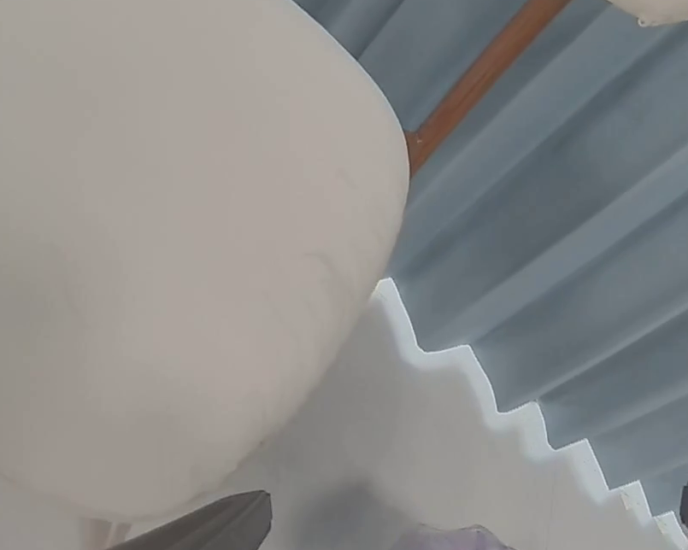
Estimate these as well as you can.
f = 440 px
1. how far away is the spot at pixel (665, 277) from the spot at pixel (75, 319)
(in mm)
693 mm.
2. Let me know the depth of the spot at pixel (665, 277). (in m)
0.547 m.
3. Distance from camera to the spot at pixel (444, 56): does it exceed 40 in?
Nope.
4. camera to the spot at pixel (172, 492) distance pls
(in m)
0.131 m.
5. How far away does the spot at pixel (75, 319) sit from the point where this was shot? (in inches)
5.5 in.
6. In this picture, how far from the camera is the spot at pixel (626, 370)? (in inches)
27.2 in.
